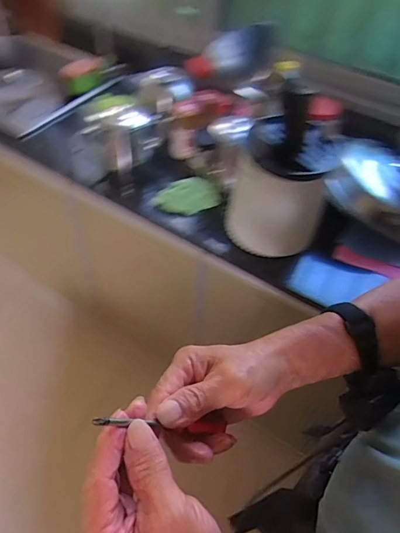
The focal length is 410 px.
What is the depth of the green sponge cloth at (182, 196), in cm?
90.7
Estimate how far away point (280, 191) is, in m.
0.720
